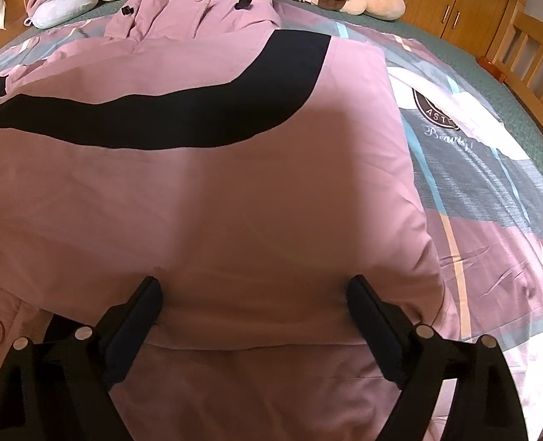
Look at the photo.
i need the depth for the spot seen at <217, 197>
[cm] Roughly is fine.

~13cm

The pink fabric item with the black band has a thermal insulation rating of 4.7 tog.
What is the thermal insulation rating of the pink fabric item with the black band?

4.7 tog

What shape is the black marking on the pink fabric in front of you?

It is a long band that curves upward toward the right.

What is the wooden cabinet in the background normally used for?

It is normally used for storing things behind its doors.

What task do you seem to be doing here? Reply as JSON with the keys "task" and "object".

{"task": "handling or folding fabric", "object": "pink cloth item with a black band"}

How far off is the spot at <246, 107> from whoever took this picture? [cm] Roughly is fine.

~15cm

